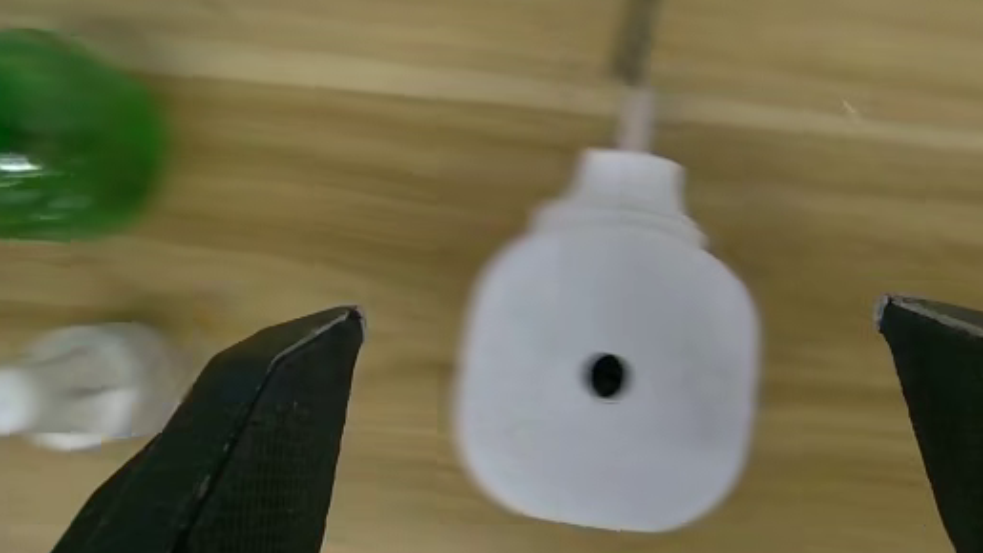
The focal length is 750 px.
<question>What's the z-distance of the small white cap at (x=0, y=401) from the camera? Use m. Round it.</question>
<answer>about 0.15 metres</answer>
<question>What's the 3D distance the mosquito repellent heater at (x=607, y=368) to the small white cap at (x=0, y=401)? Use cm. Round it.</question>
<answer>about 13 centimetres</answer>
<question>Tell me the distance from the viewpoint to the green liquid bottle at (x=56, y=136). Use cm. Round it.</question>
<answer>about 15 centimetres</answer>
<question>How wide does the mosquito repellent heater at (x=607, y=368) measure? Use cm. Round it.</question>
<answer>about 5 centimetres</answer>
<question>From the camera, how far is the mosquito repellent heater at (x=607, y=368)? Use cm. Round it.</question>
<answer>about 14 centimetres</answer>
